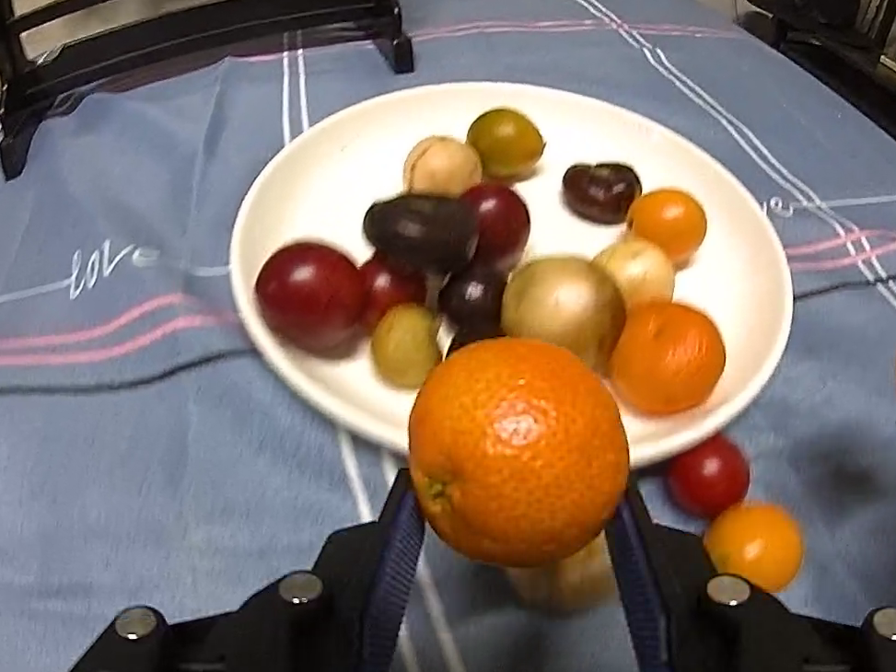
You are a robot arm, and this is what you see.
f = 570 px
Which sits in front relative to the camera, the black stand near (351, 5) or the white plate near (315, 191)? The white plate
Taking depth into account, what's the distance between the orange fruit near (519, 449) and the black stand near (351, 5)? About 47 cm
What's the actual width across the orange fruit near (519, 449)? About 4 cm
